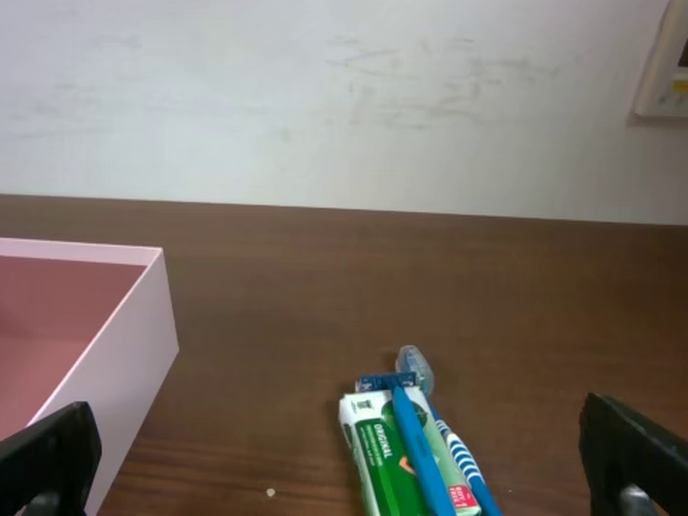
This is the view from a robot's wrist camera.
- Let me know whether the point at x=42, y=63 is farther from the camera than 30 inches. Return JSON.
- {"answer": false}
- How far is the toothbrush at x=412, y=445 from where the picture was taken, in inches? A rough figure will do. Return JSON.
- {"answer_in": 10}
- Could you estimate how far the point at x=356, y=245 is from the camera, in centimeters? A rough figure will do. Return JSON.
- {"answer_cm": 54}
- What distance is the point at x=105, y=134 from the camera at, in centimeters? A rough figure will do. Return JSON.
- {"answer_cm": 58}
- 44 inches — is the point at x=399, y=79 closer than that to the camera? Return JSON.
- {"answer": true}
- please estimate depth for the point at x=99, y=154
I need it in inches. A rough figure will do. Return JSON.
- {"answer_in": 23}
